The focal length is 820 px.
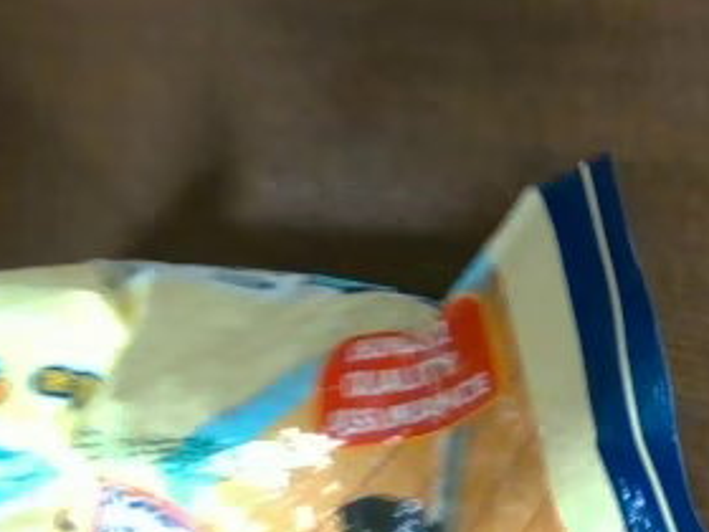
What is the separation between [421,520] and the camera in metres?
0.152

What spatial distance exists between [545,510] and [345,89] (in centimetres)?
9.7

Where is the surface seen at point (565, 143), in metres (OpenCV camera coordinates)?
(0.040, -0.023, 0.157)

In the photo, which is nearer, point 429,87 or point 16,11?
point 429,87

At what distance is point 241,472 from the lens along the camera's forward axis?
0.521ft

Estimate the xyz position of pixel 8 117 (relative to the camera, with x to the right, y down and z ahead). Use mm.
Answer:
(-102, -44, 243)

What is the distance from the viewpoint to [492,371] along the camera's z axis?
0.152 metres

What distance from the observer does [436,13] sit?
170 mm

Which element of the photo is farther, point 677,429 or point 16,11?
point 16,11

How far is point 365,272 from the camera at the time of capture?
18.2cm

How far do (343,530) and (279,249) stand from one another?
6.9 cm

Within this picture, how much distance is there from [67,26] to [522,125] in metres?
0.135

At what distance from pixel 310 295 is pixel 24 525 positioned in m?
0.090

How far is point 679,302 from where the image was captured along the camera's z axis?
5.83 inches

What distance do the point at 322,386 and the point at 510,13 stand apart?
80 millimetres

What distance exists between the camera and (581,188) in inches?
6.03

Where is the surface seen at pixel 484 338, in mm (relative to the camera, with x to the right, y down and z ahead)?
(24, 13, 152)

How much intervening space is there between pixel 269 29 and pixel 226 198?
41 millimetres

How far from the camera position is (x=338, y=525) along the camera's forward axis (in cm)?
15.6

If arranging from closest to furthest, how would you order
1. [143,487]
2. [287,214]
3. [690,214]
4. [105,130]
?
[690,214]
[143,487]
[287,214]
[105,130]

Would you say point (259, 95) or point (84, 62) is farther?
point (84, 62)

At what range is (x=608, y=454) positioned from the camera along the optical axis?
148mm

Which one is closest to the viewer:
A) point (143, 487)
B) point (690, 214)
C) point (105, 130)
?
point (690, 214)
